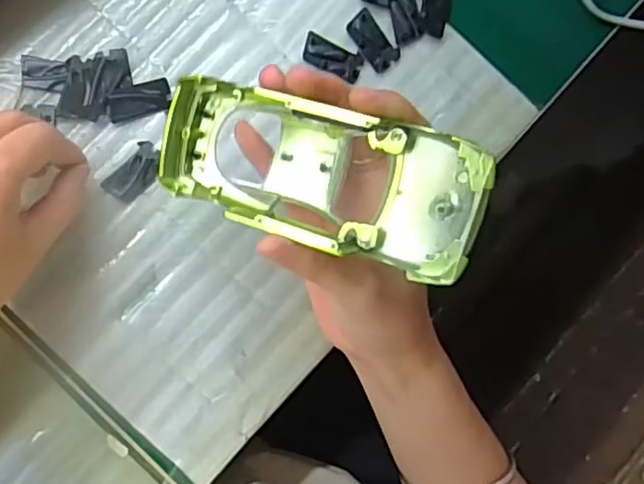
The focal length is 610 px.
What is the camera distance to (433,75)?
355 mm

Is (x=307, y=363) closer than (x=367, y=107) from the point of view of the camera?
No

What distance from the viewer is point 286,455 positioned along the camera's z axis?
1.370 ft

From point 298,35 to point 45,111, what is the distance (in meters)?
0.143

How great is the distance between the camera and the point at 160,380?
0.302 meters

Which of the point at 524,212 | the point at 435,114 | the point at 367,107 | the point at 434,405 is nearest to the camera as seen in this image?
the point at 367,107

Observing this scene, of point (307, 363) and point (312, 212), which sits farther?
point (307, 363)

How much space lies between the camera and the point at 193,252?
31.2cm

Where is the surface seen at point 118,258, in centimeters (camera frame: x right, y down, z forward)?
(-10.5, 0.8, 30.1)

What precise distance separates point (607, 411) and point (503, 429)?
126mm

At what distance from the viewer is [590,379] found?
705mm

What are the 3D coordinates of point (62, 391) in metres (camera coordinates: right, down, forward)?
(-0.131, 0.076, 0.293)

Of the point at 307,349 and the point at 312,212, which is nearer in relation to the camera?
the point at 312,212

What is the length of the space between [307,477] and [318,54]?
26.7 cm

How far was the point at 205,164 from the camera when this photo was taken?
27.4 centimetres

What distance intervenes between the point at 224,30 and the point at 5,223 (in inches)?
6.59

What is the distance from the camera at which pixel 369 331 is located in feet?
0.899

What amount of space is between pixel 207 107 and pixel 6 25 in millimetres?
132

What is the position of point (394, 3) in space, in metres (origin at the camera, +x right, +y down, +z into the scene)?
(0.038, -0.133, 0.350)

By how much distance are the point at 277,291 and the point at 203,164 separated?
0.082 metres

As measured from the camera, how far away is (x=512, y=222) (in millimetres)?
1223

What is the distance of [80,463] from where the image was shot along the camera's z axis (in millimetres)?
292

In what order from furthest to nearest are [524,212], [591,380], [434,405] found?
[524,212]
[591,380]
[434,405]
